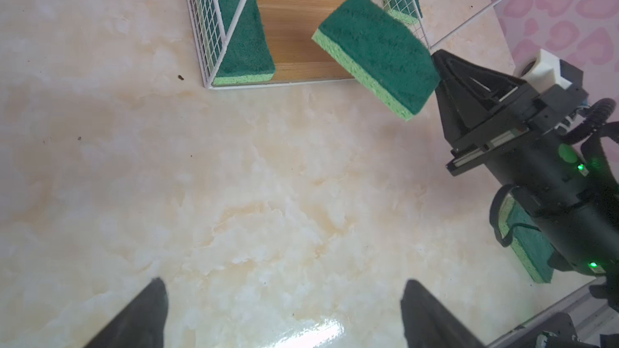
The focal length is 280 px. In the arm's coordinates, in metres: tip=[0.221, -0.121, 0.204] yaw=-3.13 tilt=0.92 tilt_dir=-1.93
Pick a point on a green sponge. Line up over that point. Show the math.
Green sponge: pixel (366, 40)
Spot straight below the gripper: (192, 265)
Gap right in the image ≈ 0.111 m
Gap up in the image ≈ 0.179 m
Image right, in the arm's axes = (cos(yaw), sin(yaw)) = (cos(-3.13), sin(-3.13)) = (-1.000, -0.012)
Image up, in the arm's axes = (-sin(yaw), cos(yaw)) = (0.012, -1.000)
Move = gap right × image right + gap up × image up = 0.111 × (-1.000, -0.012) + 0.179 × (0.012, -1.000) = (-0.109, -0.180) m
New position = tip + move = (0.221, -0.121) + (-0.109, -0.180) = (0.112, -0.301) m
Distance to move = √((-0.109)² + (-0.180)²) = 0.210 m
Lined up already (within 0.02 m)? 0.210 ≥ 0.02, so no
